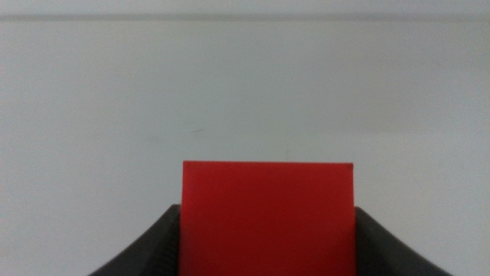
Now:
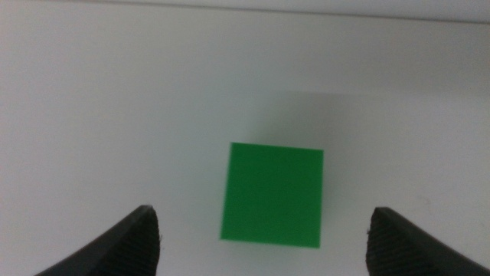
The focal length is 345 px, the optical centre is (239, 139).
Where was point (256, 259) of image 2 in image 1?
out of view
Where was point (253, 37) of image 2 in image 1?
out of view
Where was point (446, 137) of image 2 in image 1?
[28, 141]
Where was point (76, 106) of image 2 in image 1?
out of view
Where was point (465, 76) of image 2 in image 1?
[63, 79]
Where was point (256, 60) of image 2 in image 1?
out of view
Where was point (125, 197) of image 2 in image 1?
out of view
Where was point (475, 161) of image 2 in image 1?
[49, 163]
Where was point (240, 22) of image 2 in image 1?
out of view
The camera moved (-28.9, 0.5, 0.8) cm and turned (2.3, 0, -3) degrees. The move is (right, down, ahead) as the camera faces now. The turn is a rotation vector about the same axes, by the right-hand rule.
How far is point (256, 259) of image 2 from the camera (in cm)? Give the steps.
Same point in image 1: out of view, so can't triangulate
Estimated depth ~ 21.4 cm
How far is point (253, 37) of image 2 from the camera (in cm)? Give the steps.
Same point in image 1: out of view, so can't triangulate
Estimated depth ~ 25.7 cm
